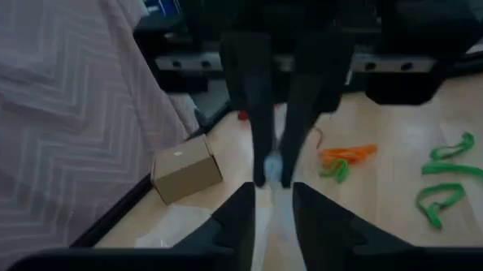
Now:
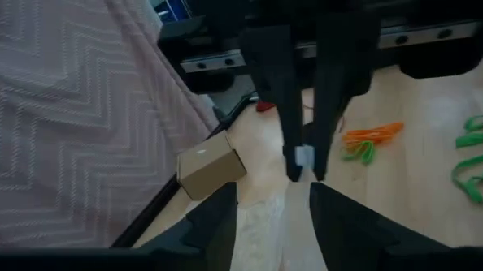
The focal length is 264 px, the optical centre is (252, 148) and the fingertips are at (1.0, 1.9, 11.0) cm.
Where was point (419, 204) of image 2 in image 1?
[386, 225]
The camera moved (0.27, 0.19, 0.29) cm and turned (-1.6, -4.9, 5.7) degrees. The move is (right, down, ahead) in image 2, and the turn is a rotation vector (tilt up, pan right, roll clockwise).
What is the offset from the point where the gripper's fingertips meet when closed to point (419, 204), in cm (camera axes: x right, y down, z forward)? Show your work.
Match in image 1: (386, 225)
Lens distortion: small
Without the rotation = (386, 225) rotated by (1.6, 4.9, -5.7) degrees = (422, 205)
Disparity in x = 422 - 419 = 3 px, too small to triangulate
Depth by eye ~ 25.6 cm
Right of the camera ~ 16.4 cm
Down from the camera ~ 5.6 cm
From the fingertips = (right, down, depth) - fingertips = (16.4, 5.6, 25.6) - (1.0, 1.9, 11.0) = (15.4, 3.7, 14.6) cm
Would the fingertips close on that exact spot? no
